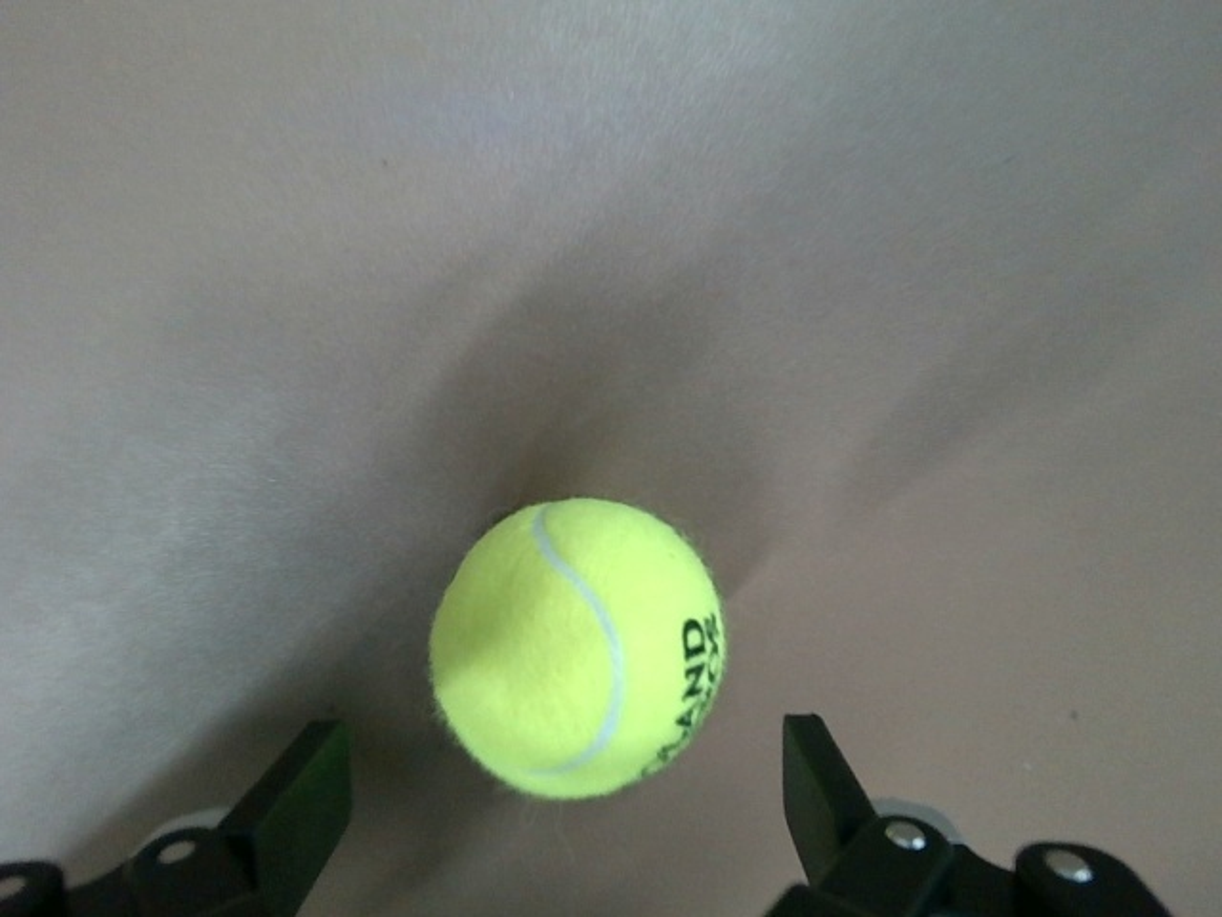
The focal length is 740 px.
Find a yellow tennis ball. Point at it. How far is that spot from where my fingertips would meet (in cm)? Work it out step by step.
Where the fingertips would meet: at (566, 730), depth ≈ 16.4 cm
Yellow tennis ball: at (579, 639), depth ≈ 14.8 cm
Ahead = object depth − fingertip depth = 14.8 − 16.4 = -1.6 cm
Right of the fingertips ≈ 0.4 cm
Down from the fingertips ≈ -2.4 cm
Total distance = √(ahead² + right² + down²) = √((-1.6)² + 0.4² + (-2.4)²) = 2.9 cm
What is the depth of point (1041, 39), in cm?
17.8
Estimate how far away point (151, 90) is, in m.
0.160
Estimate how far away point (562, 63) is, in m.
0.168
